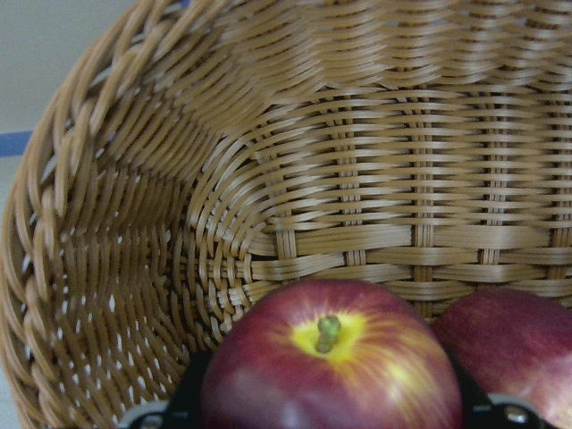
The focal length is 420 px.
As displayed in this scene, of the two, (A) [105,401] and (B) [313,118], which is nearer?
(A) [105,401]

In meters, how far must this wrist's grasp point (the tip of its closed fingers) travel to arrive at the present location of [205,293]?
0.060

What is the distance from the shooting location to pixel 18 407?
125mm

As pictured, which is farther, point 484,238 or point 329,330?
point 484,238

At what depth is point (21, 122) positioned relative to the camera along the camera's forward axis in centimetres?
17.4

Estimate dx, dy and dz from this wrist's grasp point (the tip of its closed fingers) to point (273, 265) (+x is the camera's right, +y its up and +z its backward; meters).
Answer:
(-0.018, 0.035, -0.025)

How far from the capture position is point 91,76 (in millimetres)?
115

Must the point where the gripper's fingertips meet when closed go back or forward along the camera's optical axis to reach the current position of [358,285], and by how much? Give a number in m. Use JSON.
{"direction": "back", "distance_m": 0.024}

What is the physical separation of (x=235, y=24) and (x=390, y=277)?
0.409 ft

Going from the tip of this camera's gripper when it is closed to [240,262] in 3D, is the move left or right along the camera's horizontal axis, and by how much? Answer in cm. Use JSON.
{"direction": "left", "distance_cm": 3.3}

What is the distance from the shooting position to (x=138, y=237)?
16.3cm

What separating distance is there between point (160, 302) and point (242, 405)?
0.289 ft

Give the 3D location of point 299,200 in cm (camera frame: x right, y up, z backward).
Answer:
(0.5, 0.6, -18.1)

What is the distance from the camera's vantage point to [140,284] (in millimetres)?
170

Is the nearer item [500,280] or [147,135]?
[147,135]

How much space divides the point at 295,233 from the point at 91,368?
9.4 cm

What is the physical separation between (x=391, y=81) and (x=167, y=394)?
0.531 feet

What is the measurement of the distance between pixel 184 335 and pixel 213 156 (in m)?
0.082

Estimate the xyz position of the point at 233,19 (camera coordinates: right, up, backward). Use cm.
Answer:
(-1.7, 6.0, -12.7)

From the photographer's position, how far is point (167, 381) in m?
0.176

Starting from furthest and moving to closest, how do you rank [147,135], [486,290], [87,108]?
[486,290], [147,135], [87,108]

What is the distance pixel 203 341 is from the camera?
0.190m

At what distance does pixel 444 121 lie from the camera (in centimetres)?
18.2

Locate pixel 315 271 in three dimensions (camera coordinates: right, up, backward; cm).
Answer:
(1.3, -2.5, -18.7)

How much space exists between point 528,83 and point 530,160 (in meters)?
0.034

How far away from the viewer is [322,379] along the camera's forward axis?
0.105 metres

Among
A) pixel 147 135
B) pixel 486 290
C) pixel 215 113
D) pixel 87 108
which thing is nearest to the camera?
pixel 87 108
